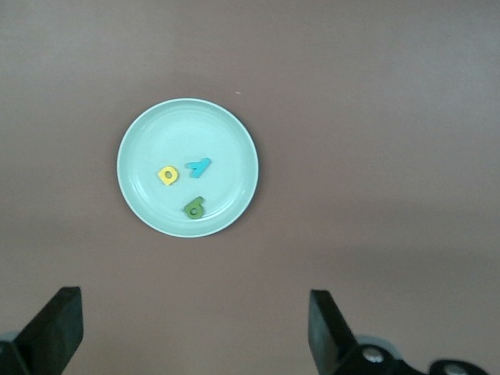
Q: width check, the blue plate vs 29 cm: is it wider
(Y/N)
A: N.
